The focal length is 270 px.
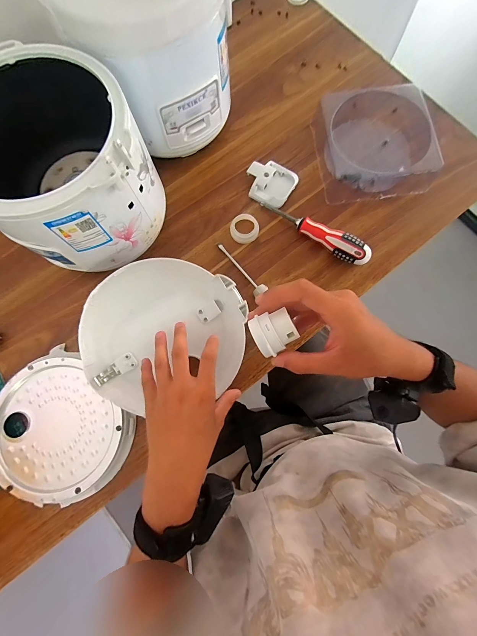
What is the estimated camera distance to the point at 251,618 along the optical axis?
0.225 m

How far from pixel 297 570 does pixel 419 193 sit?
1.773ft

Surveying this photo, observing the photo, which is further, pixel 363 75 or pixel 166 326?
pixel 363 75

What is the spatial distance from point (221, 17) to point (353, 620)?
0.595m

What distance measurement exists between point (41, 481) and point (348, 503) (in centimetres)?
38.6

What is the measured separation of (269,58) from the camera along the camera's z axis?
518mm

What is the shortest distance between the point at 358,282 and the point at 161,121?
36.9cm

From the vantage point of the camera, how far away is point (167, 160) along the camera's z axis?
467 mm

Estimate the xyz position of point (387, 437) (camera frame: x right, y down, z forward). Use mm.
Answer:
(264, 211, 482)

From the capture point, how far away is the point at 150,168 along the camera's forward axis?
13.74 inches

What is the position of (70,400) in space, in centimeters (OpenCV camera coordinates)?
(-23.5, 11.5, 38.0)

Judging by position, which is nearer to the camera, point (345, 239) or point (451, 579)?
point (451, 579)

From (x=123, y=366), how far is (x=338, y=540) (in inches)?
12.02

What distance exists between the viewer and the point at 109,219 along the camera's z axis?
0.312m

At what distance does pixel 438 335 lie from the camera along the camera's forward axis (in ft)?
4.362

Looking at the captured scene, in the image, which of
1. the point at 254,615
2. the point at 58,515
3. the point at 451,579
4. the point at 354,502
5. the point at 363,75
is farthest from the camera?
the point at 363,75

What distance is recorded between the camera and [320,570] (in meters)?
0.225

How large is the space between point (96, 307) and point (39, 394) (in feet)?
0.539

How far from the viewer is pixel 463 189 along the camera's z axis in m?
0.470

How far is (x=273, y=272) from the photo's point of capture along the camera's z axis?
423 millimetres

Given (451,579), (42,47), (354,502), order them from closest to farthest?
(451,579) → (354,502) → (42,47)

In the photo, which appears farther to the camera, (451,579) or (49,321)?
(49,321)

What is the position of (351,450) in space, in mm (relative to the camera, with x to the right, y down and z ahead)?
(162, 189, 388)
